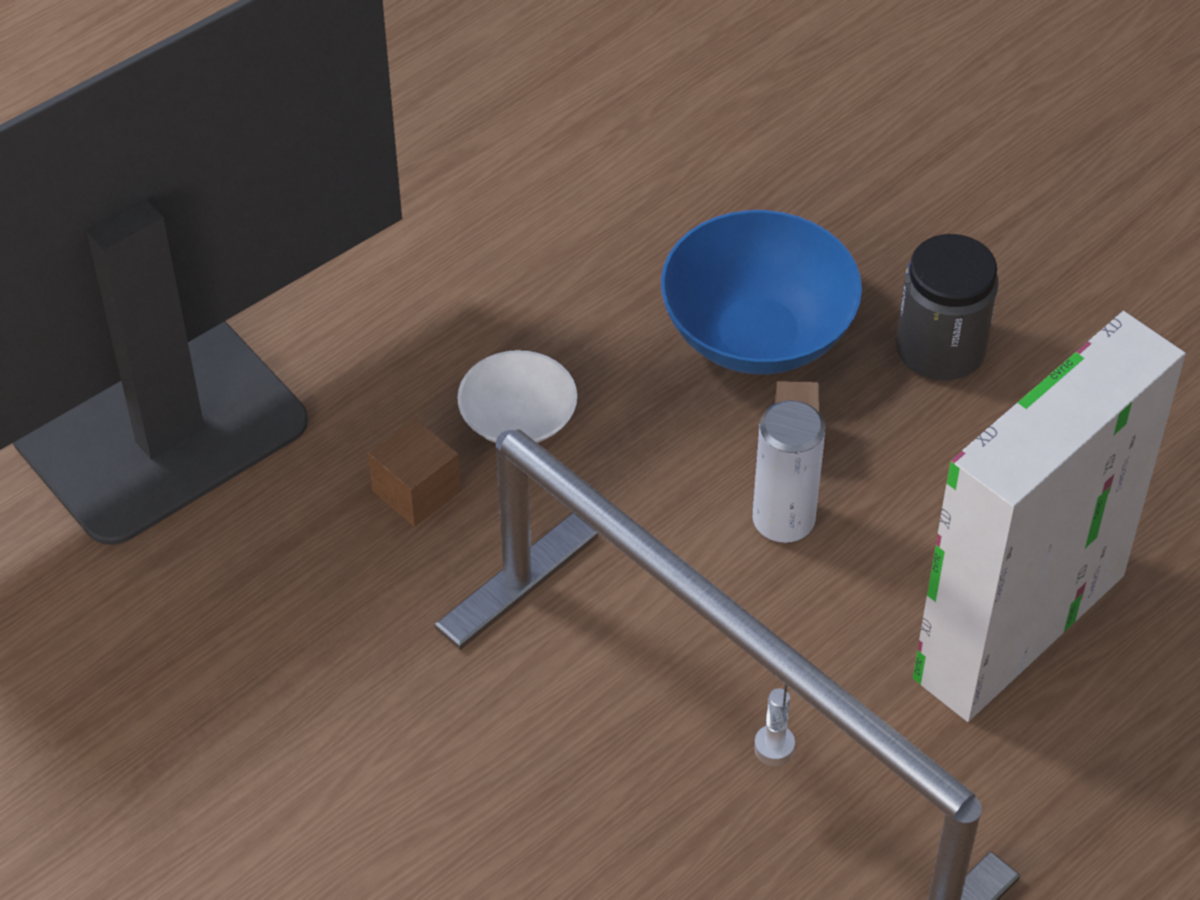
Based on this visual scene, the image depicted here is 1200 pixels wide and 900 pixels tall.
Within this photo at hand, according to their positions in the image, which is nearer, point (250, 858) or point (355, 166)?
point (250, 858)

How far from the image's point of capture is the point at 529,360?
2.31m

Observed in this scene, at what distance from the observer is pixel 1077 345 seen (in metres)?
2.34

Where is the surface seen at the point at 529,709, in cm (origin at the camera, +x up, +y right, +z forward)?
(-20.9, -5.7, 211.1)

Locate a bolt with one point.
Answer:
(775, 733)

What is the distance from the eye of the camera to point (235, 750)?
6.851 ft

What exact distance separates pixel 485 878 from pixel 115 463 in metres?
0.51

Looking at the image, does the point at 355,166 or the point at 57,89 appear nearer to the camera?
the point at 355,166

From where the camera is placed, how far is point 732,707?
211.2cm

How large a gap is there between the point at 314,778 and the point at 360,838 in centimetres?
6.6

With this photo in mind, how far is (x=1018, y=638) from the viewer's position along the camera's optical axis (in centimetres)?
206.9

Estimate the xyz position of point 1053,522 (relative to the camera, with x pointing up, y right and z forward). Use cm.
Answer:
(-5.4, 33.9, 196.0)

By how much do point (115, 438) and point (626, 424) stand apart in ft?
1.45

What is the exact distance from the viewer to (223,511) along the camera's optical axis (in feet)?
7.32

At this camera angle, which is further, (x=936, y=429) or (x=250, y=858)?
(x=936, y=429)

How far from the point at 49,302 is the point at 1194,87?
1.14 meters

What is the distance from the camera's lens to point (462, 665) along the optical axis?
213.7 centimetres

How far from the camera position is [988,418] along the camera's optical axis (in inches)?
90.20
